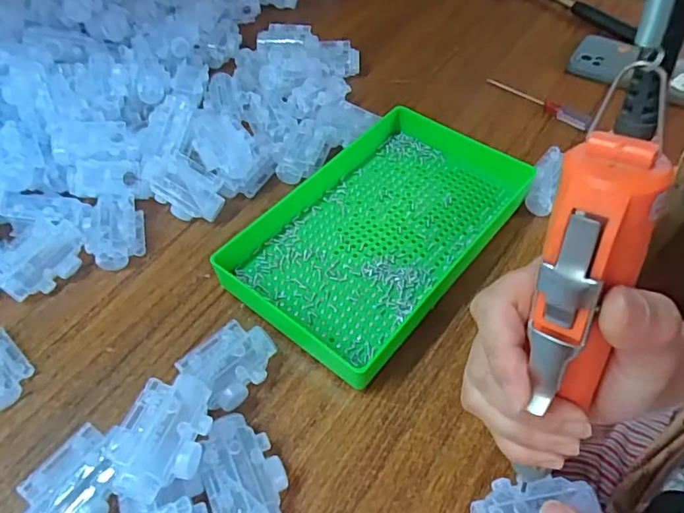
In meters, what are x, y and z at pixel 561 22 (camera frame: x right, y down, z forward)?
(0.273, -0.291, 0.655)

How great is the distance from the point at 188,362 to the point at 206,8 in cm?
44.0

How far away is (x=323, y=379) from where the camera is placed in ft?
1.236

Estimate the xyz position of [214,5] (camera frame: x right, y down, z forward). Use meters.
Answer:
(-0.151, -0.296, 0.621)

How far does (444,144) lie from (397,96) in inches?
4.59

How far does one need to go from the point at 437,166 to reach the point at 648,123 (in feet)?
1.073

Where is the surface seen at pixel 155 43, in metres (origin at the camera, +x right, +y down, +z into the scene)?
(-0.194, -0.222, 0.548)

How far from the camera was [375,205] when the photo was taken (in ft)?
1.504

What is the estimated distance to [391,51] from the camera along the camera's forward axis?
627 mm

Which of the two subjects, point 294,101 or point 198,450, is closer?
point 198,450

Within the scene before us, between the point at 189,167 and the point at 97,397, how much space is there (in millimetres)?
196

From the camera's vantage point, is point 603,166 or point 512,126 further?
point 512,126

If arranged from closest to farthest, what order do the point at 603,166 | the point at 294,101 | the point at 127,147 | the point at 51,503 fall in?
the point at 603,166 < the point at 51,503 < the point at 127,147 < the point at 294,101

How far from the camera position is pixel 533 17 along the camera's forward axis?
2.187 ft

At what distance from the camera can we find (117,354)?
0.386 m

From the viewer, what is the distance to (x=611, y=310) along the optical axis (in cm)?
17.7

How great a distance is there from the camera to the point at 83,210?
0.444m

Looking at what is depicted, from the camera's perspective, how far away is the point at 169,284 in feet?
1.395

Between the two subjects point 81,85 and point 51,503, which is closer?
point 51,503

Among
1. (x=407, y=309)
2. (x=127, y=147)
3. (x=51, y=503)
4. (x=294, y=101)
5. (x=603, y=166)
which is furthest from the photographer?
(x=294, y=101)

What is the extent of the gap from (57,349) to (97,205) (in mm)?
129

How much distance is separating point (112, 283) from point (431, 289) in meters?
0.256

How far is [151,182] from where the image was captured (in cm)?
44.7
